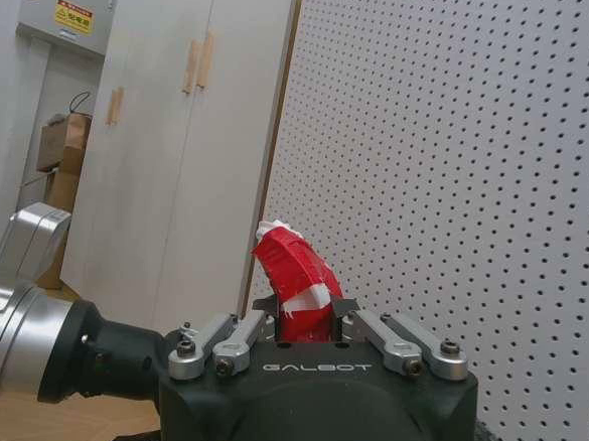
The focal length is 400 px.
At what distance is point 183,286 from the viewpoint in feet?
2.96

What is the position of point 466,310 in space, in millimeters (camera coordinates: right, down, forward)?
(219, 115, 506)

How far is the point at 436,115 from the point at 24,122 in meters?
2.17

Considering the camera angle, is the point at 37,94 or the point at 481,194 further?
the point at 37,94

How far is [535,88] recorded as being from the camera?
486mm

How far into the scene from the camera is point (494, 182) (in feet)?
1.66

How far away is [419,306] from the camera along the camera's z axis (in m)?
0.55

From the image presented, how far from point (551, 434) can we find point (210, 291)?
1.993 feet

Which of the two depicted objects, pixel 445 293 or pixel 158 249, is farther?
pixel 158 249

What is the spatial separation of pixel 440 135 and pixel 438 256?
17.1cm

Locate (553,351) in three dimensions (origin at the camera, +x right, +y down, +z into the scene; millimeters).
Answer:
(284, 145, 438)

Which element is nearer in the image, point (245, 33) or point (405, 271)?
point (405, 271)

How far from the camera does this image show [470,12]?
545 mm

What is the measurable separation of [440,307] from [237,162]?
517 mm

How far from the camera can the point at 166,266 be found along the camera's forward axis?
97.2 cm

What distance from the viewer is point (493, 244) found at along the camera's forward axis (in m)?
0.50

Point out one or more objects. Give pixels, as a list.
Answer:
- red-and-white wrapper (294, 278)

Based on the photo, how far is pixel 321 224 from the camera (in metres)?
0.68
